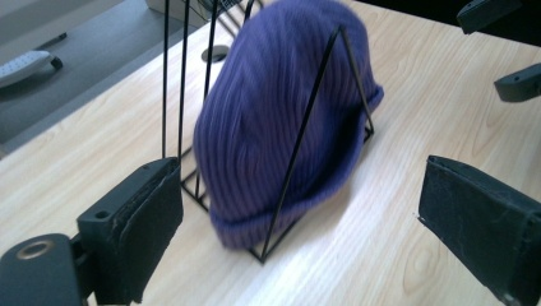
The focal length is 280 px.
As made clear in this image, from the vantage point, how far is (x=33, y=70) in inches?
55.07

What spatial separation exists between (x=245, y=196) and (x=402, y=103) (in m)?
0.253

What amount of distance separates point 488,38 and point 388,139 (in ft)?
0.815

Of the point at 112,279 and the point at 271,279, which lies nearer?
the point at 112,279

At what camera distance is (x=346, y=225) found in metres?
0.263

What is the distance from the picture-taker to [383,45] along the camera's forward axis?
414 millimetres

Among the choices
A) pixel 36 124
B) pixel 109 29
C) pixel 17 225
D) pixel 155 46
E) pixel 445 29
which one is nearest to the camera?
pixel 17 225

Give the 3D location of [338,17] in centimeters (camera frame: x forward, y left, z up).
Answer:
(18.4, -4.5, 9.1)

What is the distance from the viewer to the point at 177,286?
24.8 centimetres

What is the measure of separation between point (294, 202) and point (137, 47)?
1.621m

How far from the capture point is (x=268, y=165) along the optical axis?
19.1 centimetres

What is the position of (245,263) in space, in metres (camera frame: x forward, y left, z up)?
(0.253, 0.023, -0.101)

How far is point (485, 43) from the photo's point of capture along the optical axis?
1.280ft

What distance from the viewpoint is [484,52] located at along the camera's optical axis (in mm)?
380

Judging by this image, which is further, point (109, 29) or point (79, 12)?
point (109, 29)

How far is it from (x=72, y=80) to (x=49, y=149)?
1333 mm

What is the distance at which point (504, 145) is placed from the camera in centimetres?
29.4

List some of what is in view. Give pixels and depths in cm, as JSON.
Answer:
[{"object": "rack", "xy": [296, 151], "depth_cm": 18.1}, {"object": "beanie", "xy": [281, 120], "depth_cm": 17.7}]
